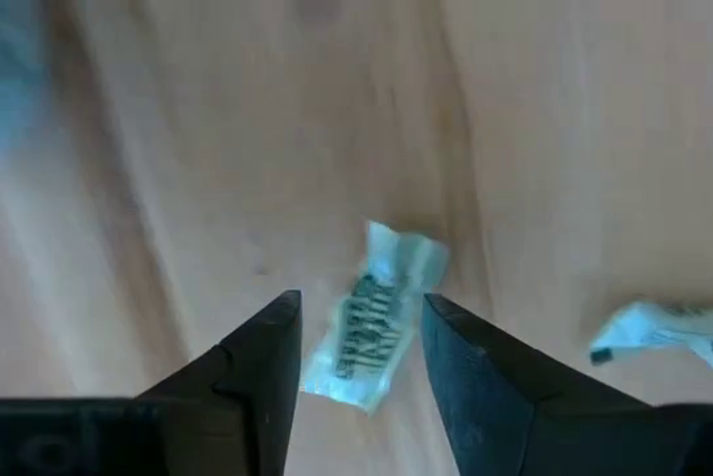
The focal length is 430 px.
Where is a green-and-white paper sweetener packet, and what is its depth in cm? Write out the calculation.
Pixel: (354, 361)
Opposite edges: (338, 401), (412, 234)
Size in pixels = sqrt((412 - 338)**2 + (401 - 234)**2) = 183 px
True size ~ 5.9 cm
Distance from the camera = focal length * true size / size in pixels = 430 * 5.9 / 183 = 13.9 cm
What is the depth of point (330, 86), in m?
0.120
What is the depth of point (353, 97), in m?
0.120
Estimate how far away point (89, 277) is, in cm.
13.5
